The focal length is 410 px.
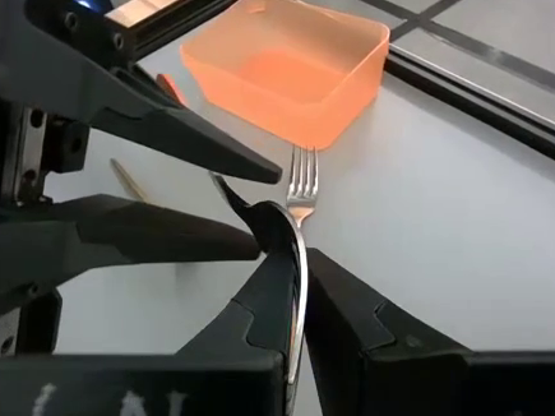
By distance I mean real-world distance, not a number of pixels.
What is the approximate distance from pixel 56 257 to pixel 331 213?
0.260m

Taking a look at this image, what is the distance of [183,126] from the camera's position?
114 millimetres

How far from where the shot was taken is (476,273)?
304mm

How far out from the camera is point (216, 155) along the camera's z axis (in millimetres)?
116

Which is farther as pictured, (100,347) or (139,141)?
(100,347)

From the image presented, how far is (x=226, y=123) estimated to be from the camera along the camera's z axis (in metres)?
0.442

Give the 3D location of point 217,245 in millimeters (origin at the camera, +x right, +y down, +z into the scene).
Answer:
(-18, 11, 123)

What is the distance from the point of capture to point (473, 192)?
0.342 meters

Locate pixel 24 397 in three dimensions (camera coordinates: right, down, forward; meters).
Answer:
(-0.020, 0.015, 0.033)

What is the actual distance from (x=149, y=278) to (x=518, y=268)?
0.285m

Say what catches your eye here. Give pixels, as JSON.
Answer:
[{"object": "fork", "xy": [300, 221]}]

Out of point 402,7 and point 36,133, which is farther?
point 402,7

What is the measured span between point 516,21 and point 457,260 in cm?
185.9

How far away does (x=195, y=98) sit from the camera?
473 millimetres

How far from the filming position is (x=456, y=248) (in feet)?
1.040

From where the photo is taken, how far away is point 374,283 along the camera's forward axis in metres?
0.313

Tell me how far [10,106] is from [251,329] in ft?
0.354
